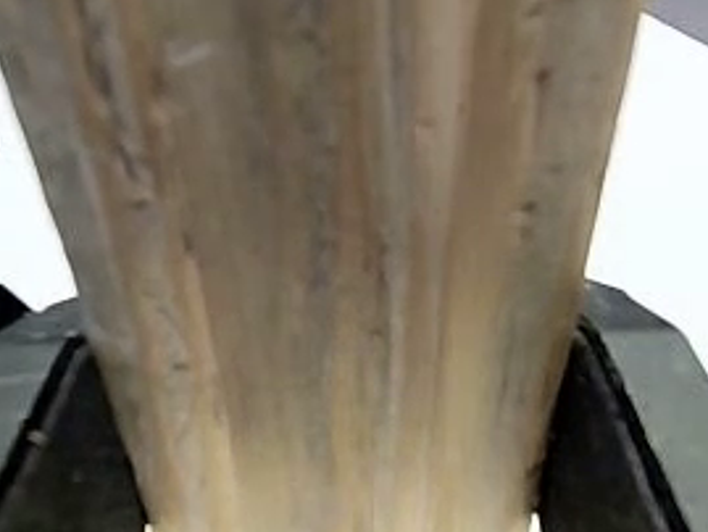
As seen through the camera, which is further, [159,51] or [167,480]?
[167,480]

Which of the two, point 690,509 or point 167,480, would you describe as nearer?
point 690,509

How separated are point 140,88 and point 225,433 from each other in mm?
33

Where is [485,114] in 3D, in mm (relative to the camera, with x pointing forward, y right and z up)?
(58, 9, 11)

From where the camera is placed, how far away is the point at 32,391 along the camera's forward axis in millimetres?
65

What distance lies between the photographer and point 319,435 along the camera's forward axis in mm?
73

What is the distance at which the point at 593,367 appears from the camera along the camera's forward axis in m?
0.070

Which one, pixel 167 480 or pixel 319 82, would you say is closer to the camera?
pixel 319 82

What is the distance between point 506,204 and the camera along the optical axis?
0.062 m

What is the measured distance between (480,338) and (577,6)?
27 mm

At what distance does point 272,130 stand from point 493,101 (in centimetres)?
1.6

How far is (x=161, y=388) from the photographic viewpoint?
0.071m

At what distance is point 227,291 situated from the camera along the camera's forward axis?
64mm

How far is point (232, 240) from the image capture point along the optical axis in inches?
2.42

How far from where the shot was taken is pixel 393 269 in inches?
2.49

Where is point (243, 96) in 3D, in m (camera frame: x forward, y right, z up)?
(0.056, -0.008, 0.012)

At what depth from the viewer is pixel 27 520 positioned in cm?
5.9

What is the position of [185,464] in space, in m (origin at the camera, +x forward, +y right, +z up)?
(0.076, -0.016, -0.019)

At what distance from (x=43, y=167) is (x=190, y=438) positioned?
29 mm

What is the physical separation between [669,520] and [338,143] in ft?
0.117
